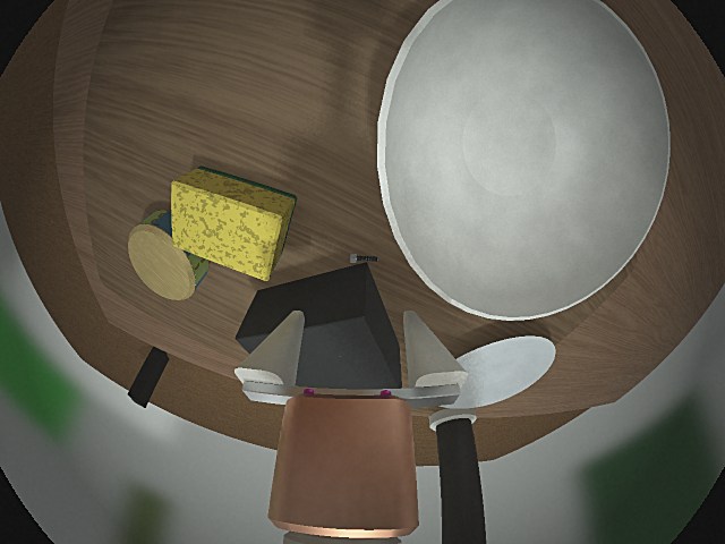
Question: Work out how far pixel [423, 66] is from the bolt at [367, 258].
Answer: around 14.2 cm

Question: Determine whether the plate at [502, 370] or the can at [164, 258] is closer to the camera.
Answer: the can

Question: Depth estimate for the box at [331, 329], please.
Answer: around 16.9 cm

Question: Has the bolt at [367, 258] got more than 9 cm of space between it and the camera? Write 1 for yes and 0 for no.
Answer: 1

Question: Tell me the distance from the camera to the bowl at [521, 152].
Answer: around 14.2 cm

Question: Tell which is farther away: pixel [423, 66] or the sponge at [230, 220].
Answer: the sponge at [230, 220]

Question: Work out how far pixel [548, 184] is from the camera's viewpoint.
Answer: around 15.1 cm

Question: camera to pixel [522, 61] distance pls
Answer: around 9.7 cm

